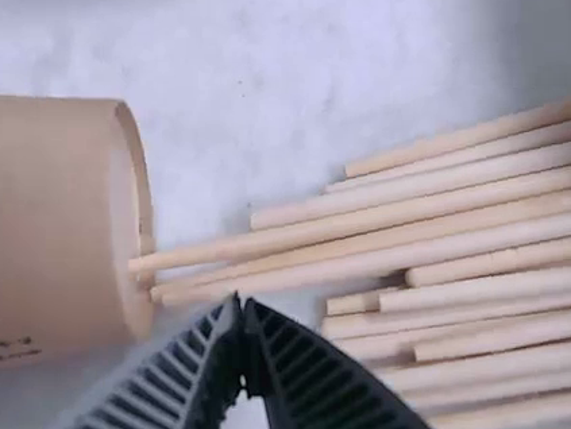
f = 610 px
So how far away from us is pixel [139, 23] in this picture? 17.5 cm.
what depth is pixel [189, 135] at 16.5 cm.
How far back from the lens is pixel [332, 128]? 16.1 cm.
When you look at this picture and think about how far things are from the camera, which would you say is nearer, pixel [65, 2] or pixel [6, 288]? Pixel [6, 288].
